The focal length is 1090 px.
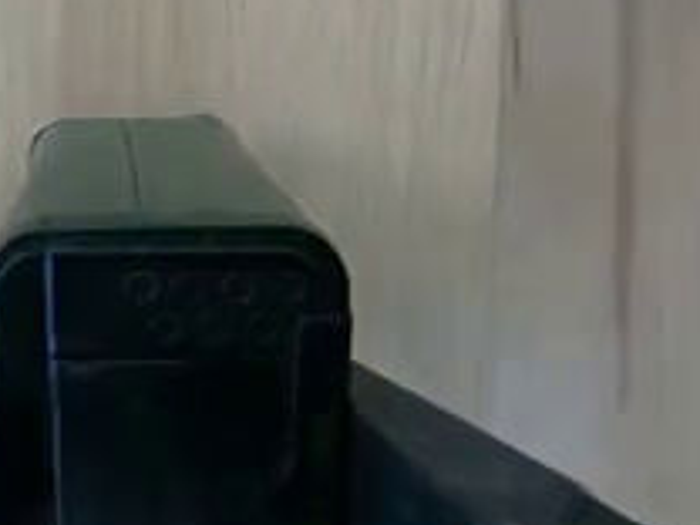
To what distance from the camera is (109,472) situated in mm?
87

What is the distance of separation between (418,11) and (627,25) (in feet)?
0.20

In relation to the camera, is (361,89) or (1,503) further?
(361,89)

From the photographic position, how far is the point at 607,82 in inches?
8.59

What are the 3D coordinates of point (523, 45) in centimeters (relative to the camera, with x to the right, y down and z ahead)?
(3.1, -4.1, 21.7)

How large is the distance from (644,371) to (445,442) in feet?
0.49

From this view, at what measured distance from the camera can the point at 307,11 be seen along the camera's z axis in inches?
6.74

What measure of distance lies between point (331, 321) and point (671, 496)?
16.3cm

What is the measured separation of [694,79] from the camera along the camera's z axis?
0.22m

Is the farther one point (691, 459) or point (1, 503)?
point (691, 459)

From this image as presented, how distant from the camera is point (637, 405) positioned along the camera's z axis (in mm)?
232

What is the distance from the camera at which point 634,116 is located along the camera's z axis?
0.22m

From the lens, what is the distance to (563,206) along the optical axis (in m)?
0.22

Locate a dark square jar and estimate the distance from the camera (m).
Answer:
[169, 445], 0.088 m

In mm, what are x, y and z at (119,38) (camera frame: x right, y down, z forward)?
(-37, -36, 172)

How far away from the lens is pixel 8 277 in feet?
0.28

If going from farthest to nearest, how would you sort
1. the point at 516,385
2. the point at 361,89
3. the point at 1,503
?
the point at 516,385, the point at 361,89, the point at 1,503

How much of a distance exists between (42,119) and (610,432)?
0.13m
